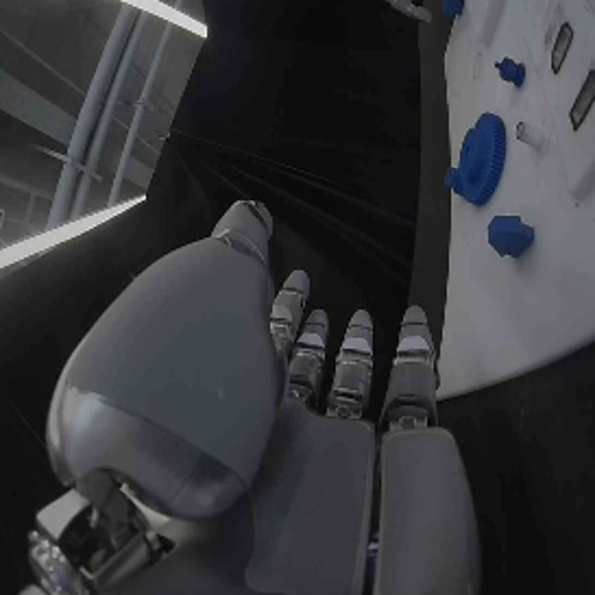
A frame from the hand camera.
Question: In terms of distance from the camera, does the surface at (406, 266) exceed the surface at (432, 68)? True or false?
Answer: True

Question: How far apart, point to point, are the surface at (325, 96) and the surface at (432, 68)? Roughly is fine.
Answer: 1.0 m

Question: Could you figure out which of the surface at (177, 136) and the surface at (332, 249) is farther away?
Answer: The surface at (177, 136)

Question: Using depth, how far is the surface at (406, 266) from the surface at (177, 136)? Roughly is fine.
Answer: 1.2 m

